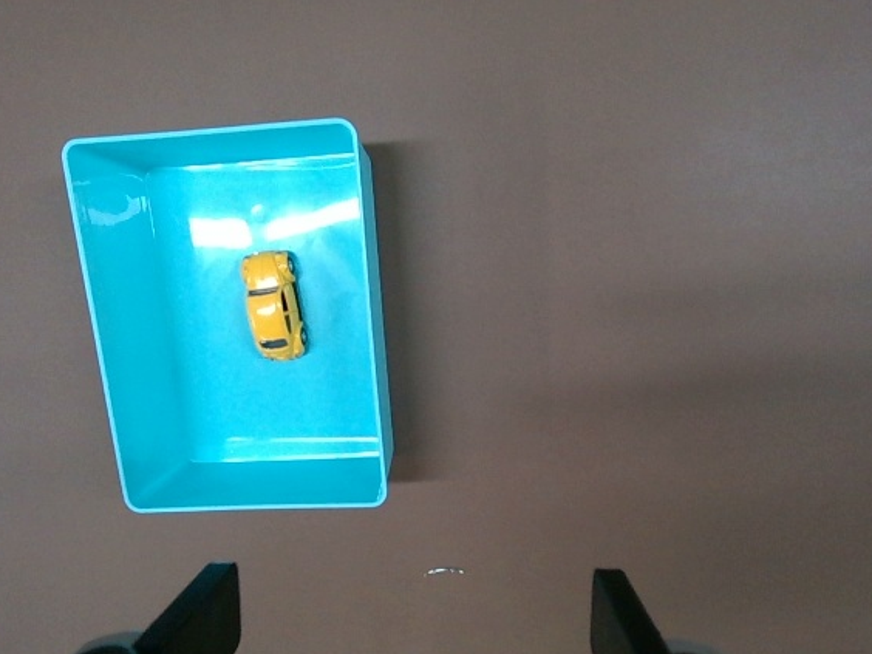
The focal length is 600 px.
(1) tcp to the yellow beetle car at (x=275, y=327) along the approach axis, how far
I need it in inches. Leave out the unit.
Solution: 15.9
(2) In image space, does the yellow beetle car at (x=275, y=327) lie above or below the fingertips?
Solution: above
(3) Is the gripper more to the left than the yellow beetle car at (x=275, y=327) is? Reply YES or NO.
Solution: NO
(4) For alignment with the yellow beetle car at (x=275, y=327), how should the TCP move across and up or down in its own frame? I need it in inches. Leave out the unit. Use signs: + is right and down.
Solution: [-6.2, -2.9]
